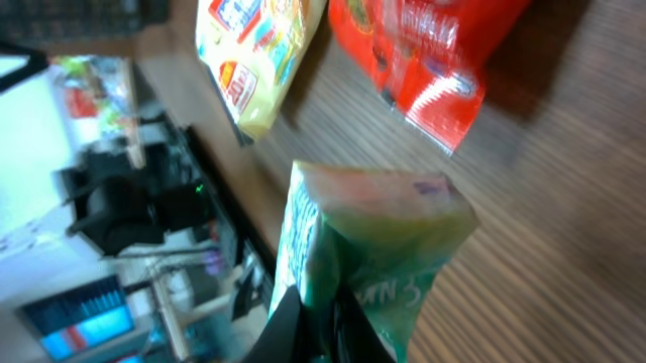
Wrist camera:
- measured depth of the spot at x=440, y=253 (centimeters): 9.3
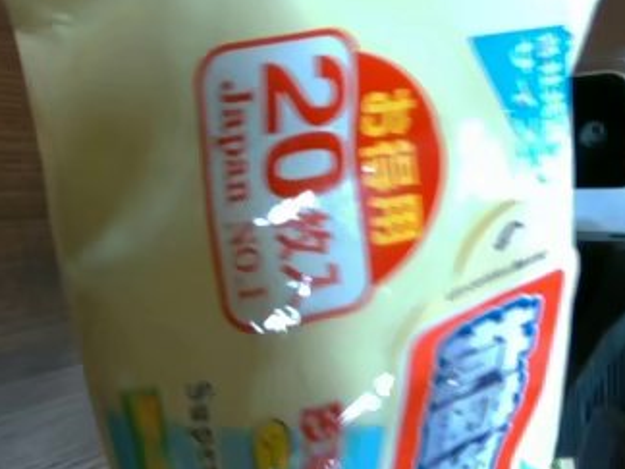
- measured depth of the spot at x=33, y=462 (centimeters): 24.8
